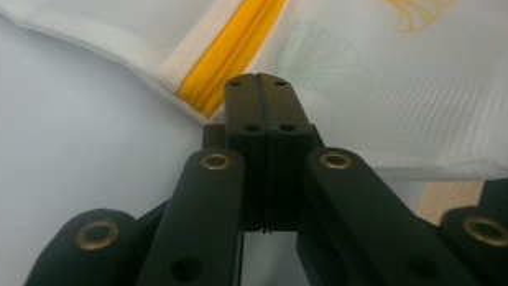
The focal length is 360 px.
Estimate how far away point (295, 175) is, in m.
0.080
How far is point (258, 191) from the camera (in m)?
0.082
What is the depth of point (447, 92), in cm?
11.7
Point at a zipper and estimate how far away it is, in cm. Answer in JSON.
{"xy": [254, 10], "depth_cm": 12.7}
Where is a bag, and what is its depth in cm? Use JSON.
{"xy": [392, 68], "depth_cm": 12.2}
